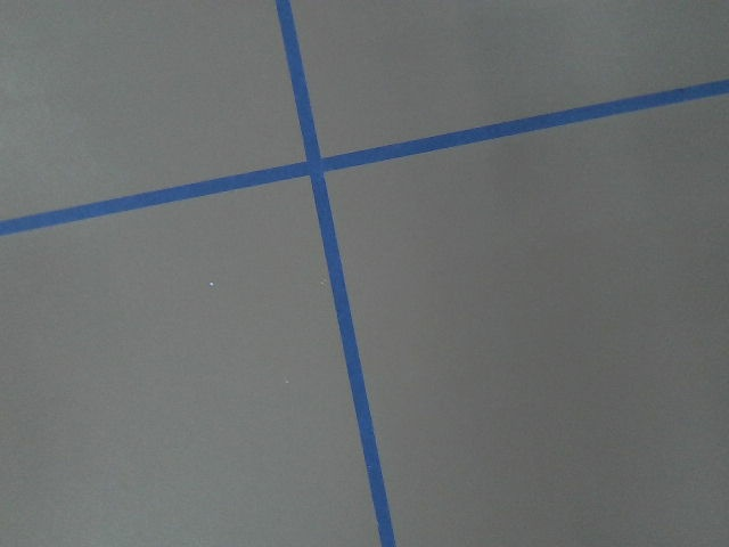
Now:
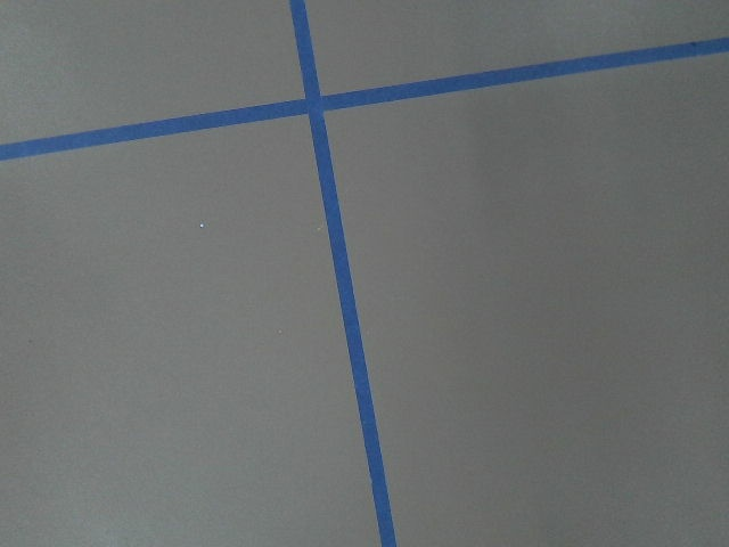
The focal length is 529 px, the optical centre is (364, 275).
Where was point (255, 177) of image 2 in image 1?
[261, 236]
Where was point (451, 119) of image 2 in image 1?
[444, 173]
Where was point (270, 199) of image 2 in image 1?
[275, 257]
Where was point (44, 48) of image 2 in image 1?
[61, 125]
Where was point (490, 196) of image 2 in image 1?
[484, 245]
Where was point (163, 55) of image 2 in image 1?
[171, 126]
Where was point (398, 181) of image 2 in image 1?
[396, 234]
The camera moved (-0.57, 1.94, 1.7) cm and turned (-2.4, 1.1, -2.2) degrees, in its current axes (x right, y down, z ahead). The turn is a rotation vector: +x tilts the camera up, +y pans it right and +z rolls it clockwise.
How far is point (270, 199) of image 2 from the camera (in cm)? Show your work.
In image 1: (275, 257)
Lens distortion: small
Without the rotation = (275, 257) rotated by (2.4, -1.1, 2.2) degrees = (265, 231)
Shift in y = 231 - 199 = 32 px
Pixels from centre = 231 - 275 = -44 px
Depth = (focal length * move down - pixels from centre * move ahead) / shift = (529 * 1.94 - (-44) * 1.7) / 32 = (1026.26 - (-74.8)) / 32 = 1101.06 / 32 = 34.4 cm
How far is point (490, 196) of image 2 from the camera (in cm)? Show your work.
In image 1: (484, 245)
Lens distortion: small
Without the rotation = (484, 245) rotated by (2.4, -1.1, 2.2) degrees = (475, 227)
Shift in y = 227 - 196 = 31 px
Pixels from centre = 227 - 275 = -48 px
Depth = (focal length * move down - pixels from centre * move ahead) / shift = (529 * 1.94 - (-48) * 1.7) / 31 = (1026.26 - (-81.6)) / 31 = 1107.86 / 31 = 35.7 cm
